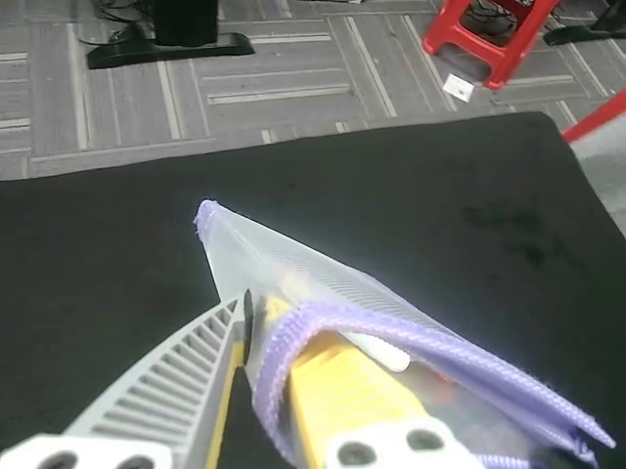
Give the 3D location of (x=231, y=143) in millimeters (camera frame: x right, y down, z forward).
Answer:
(-174, -209, 1099)

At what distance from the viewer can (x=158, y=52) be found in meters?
1.14

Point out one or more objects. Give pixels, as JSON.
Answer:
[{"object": "purple zip", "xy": [412, 341]}, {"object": "clear pouch", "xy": [313, 263]}]

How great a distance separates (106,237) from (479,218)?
0.33 metres

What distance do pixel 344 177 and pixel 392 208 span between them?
5.2 centimetres

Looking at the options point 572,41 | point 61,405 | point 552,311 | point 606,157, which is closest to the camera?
point 61,405

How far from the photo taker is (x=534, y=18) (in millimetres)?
1154

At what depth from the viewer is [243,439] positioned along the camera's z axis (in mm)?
305

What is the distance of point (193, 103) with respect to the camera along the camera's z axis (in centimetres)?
113.0

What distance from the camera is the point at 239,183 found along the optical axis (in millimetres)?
388

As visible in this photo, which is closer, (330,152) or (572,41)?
(330,152)

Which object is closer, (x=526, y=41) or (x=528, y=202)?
(x=528, y=202)

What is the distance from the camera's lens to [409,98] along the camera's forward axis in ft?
4.21

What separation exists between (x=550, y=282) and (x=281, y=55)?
3.454 feet

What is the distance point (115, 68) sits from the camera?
112.9 centimetres

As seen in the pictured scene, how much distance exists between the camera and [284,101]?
46.76 inches

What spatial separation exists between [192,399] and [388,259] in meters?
0.31

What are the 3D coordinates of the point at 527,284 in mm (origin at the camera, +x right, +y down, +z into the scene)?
(198, 50, 390)
